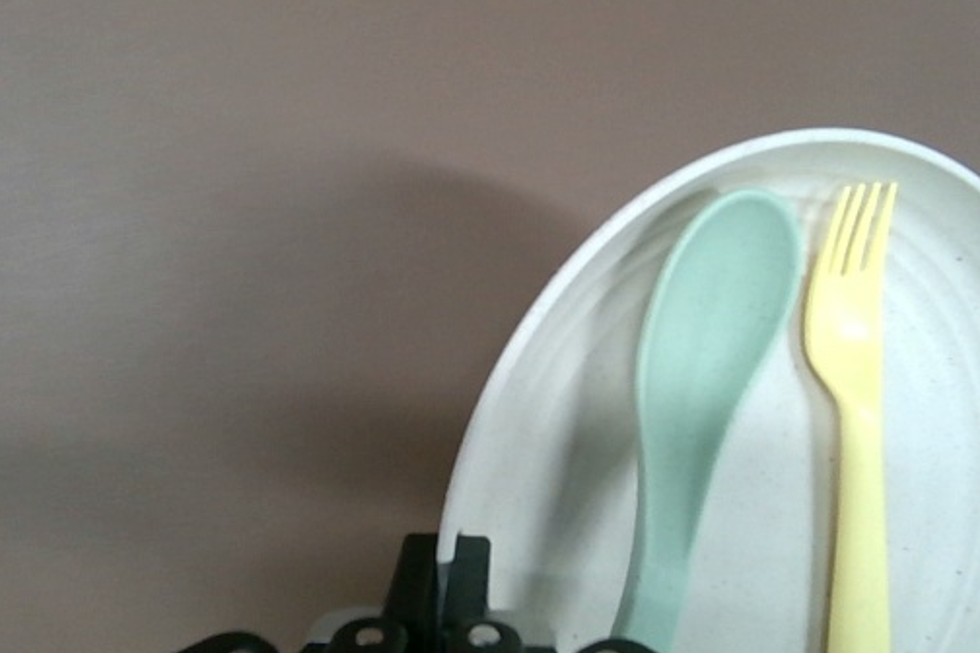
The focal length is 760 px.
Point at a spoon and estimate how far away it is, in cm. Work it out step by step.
Location: (726, 292)
Edge pixels: (632, 551), (761, 191)
Size in pixels = sqrt((761 - 632)^2 + (551 - 191)^2) = 382 px
Physical size ≈ 8.5 cm
Distance = focal length * physical size / size in pixels = 760 * 8.5 / 382 = 16.9 cm
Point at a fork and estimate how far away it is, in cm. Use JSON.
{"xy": [846, 276], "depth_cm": 17.7}
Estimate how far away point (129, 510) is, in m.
0.240
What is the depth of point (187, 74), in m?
0.249
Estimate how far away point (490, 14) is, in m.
0.280
